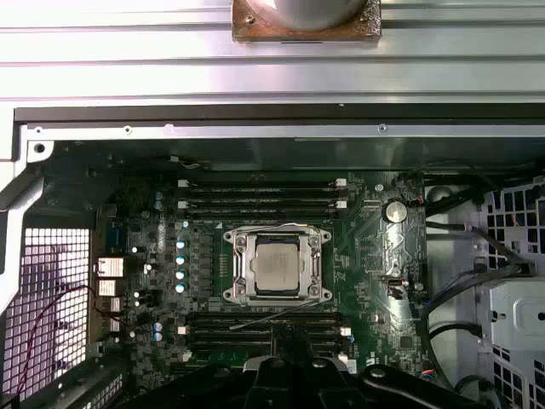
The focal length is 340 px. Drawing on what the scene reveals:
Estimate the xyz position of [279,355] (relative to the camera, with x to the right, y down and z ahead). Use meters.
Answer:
(0.003, 0.056, 0.129)

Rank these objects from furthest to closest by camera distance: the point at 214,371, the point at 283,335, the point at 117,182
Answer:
the point at 117,182, the point at 283,335, the point at 214,371

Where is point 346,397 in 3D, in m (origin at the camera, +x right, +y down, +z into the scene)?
(0.021, 0.053, 0.093)

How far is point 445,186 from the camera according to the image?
335 millimetres

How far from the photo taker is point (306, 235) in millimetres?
317

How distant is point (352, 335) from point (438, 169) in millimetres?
170

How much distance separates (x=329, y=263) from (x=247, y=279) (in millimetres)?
78

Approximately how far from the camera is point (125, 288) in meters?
0.31

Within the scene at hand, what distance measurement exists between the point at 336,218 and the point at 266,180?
0.246 feet

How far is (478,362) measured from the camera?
26.7 centimetres

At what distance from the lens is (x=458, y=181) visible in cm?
32.9

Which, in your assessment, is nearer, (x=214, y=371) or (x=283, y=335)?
(x=214, y=371)

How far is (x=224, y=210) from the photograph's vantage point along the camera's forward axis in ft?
1.05

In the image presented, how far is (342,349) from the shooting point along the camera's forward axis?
0.30 m

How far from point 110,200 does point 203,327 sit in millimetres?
145

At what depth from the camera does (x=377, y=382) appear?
0.337 ft

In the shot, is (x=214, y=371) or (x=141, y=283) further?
(x=141, y=283)

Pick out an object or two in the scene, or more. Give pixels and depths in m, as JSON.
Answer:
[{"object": "silver cpu cover", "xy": [240, 267], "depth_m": 0.316}]
